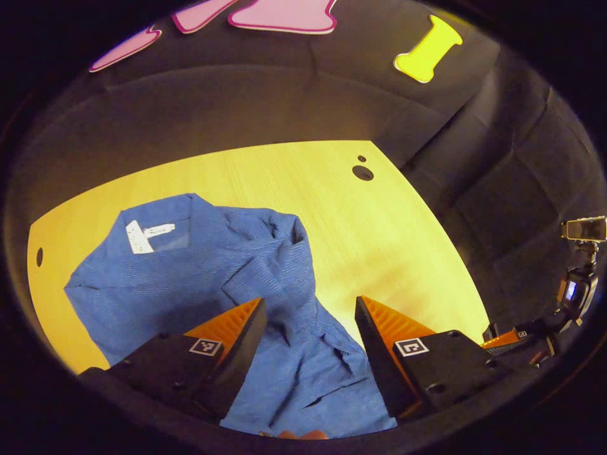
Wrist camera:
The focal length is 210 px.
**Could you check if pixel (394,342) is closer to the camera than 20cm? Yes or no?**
Yes

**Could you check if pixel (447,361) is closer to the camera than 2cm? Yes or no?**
No

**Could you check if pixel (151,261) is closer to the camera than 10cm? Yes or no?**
No

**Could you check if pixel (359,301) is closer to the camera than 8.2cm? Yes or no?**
No

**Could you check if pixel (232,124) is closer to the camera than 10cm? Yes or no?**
No

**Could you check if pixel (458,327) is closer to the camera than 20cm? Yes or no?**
No

